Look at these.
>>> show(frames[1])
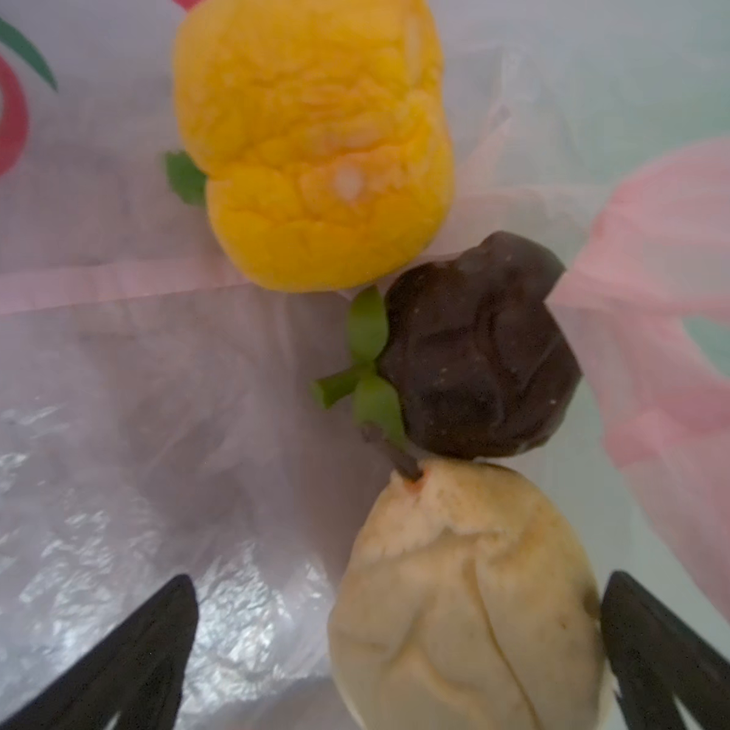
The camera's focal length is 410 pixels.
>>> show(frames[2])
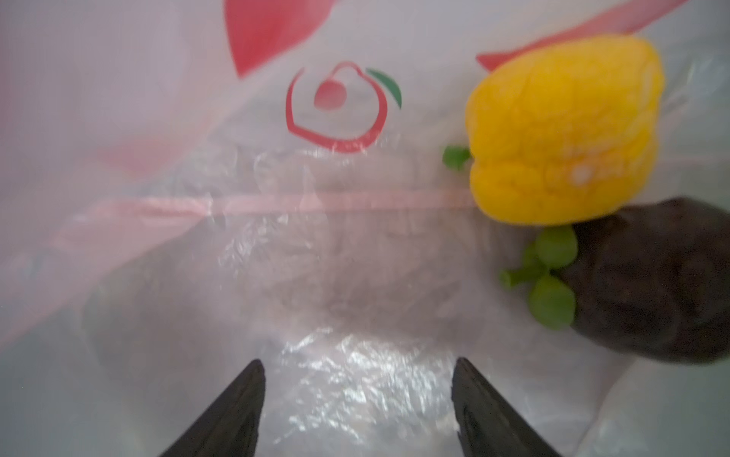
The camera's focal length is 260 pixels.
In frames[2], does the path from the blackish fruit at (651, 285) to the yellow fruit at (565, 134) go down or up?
up
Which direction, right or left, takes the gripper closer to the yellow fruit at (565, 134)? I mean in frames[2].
right
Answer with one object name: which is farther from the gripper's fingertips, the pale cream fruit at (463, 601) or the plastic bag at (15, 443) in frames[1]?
plastic bag
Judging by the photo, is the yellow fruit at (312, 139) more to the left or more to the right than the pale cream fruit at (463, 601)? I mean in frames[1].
left
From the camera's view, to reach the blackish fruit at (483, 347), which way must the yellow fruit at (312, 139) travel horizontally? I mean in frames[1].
right
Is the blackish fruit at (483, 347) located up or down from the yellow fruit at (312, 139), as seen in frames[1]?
down
